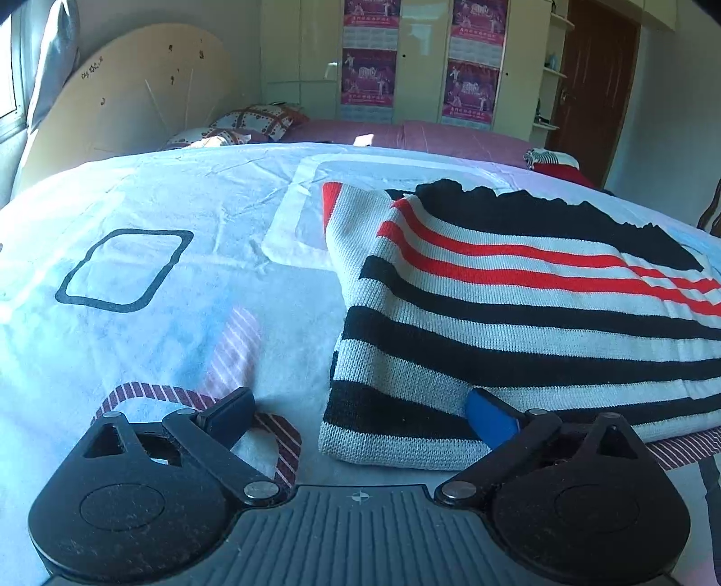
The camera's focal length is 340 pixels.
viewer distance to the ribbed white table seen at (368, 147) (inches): not in the image
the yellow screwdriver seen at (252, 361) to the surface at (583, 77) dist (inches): yellow screwdriver not found
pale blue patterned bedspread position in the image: (158, 203)
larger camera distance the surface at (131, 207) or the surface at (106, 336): surface at (131, 207)
